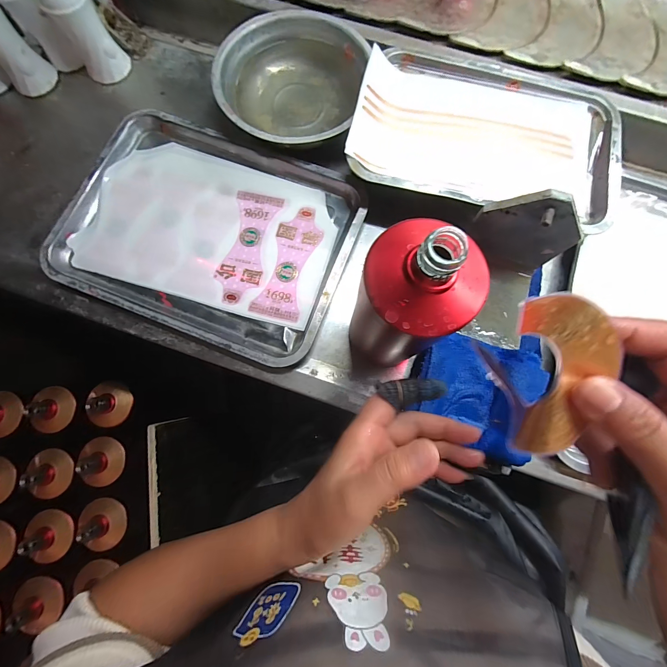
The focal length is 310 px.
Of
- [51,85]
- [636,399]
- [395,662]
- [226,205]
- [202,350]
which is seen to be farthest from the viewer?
[51,85]

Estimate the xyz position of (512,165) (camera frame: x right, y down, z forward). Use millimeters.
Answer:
(211, -197, 364)

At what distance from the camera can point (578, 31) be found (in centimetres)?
42.8

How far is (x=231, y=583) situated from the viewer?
0.225 meters

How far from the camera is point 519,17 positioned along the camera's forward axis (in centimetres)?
43.7

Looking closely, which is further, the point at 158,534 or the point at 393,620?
the point at 158,534

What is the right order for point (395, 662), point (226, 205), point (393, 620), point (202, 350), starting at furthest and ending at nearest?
1. point (226, 205)
2. point (202, 350)
3. point (393, 620)
4. point (395, 662)

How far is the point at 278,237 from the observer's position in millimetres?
392

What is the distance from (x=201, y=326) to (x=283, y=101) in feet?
1.077

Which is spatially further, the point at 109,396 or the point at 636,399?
the point at 109,396

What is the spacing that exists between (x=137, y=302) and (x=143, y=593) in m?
0.280

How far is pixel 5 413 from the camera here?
54.3 centimetres

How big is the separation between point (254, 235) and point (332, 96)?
0.760ft

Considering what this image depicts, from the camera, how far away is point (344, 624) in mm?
187

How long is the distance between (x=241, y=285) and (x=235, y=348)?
0.271 feet

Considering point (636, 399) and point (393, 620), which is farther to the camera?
point (393, 620)

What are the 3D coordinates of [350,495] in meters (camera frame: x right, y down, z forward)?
(0.010, 0.096, 0.183)

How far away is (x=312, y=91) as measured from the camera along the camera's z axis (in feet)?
1.418

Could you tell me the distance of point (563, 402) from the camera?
0.498 feet

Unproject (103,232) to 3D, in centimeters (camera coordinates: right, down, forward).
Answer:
(-28.4, -12.5, 38.3)

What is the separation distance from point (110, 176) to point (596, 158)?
0.596 metres

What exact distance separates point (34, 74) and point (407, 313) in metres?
0.620

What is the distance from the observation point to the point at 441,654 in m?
0.176
